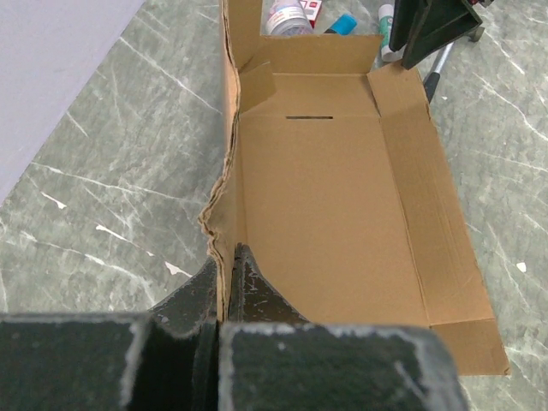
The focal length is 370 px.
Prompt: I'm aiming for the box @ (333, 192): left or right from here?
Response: right

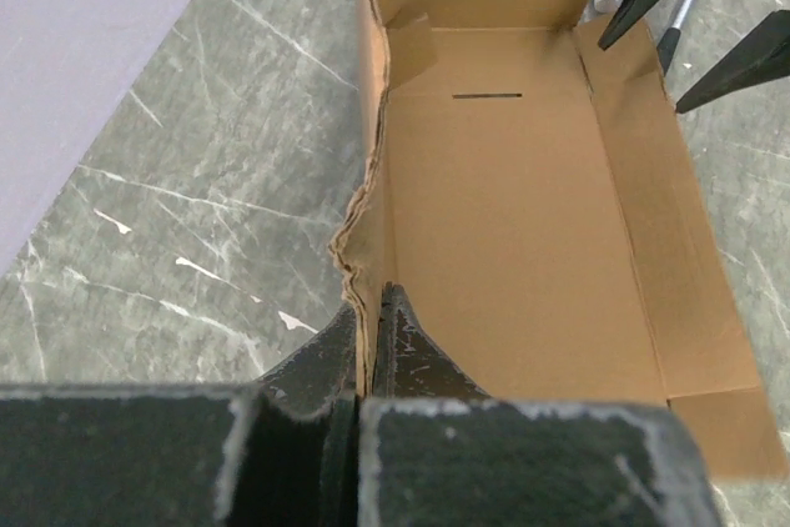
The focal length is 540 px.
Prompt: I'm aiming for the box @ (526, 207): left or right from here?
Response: right

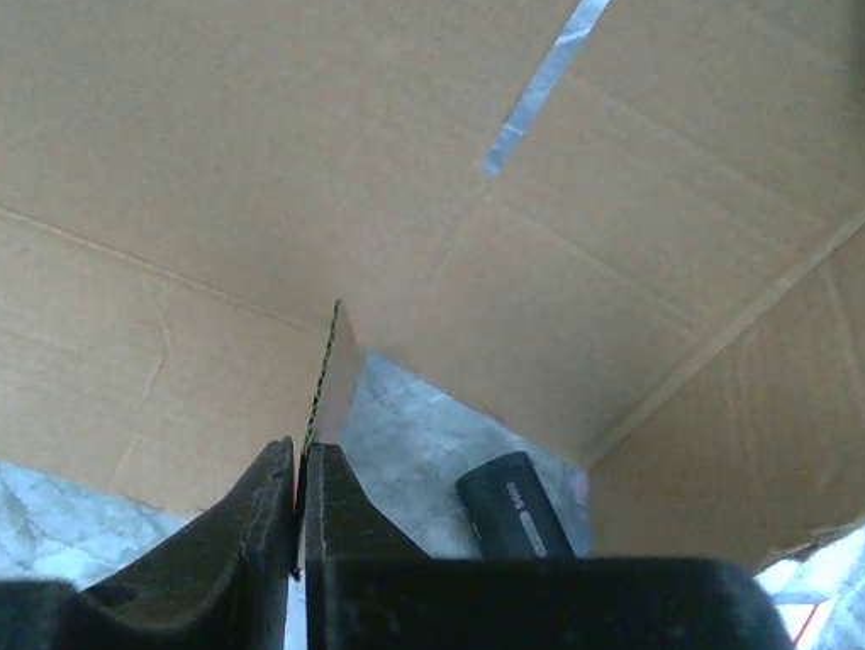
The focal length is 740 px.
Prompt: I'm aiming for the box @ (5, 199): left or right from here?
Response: left

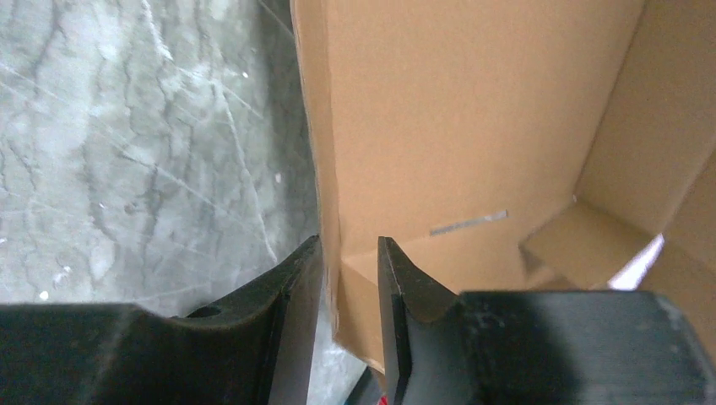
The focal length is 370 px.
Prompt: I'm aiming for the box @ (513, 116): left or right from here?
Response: right

